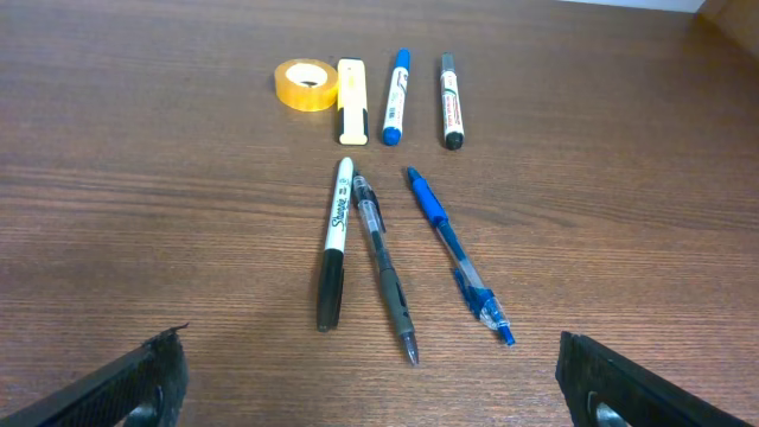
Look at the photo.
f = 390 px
If the robot collected items in top-down order as shown in the photo, which of the blue-capped marker seen at (399,81) or the Sharpie marker seen at (330,280) would be collected later? -> The Sharpie marker.
In pixel coordinates where y counts downward from the top row, which of the blue-capped marker seen at (399,81) or the Sharpie marker seen at (330,280) has the smaller y value? -> The blue-capped marker.
